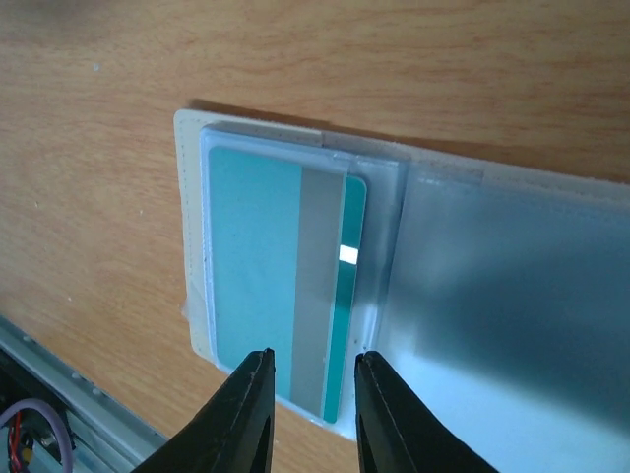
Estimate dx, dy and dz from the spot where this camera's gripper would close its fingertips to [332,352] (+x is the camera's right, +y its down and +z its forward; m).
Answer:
(0.006, 0.003, 0.025)

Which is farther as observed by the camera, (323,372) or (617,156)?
(323,372)

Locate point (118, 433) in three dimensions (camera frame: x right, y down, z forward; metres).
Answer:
(-0.137, 0.141, 0.270)

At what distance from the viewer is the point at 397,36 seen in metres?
0.090

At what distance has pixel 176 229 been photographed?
0.520 ft

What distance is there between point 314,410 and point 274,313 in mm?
37

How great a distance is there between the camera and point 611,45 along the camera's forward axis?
70 millimetres

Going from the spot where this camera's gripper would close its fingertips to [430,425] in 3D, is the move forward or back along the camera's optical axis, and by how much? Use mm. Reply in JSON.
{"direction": "back", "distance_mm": 37}

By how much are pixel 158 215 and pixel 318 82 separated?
94mm

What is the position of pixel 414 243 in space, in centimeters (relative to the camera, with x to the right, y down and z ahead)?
(2.6, 0.3, 9.7)

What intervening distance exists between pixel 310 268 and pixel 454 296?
41 millimetres

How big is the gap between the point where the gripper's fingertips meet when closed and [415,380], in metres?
0.033

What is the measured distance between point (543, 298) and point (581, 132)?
3.6cm

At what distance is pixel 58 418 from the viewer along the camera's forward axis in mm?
306

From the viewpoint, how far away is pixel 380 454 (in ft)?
0.230

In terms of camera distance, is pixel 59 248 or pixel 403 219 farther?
pixel 59 248

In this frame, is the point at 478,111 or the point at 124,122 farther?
the point at 124,122

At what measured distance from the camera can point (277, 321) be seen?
0.130 metres

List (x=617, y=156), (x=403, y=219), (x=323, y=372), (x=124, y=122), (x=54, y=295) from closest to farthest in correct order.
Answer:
(x=617, y=156) < (x=403, y=219) < (x=323, y=372) < (x=124, y=122) < (x=54, y=295)

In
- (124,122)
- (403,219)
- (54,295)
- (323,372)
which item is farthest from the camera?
(54,295)

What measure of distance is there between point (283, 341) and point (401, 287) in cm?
4.9

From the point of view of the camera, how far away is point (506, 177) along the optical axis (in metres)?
0.085

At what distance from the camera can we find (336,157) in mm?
100

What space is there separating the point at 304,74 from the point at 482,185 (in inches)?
2.19

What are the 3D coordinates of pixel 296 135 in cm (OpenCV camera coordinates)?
(-0.4, -2.8, 11.2)

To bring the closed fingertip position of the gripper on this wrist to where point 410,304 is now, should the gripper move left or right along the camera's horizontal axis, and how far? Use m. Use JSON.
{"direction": "right", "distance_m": 0.026}

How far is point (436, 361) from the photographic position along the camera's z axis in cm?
10.4
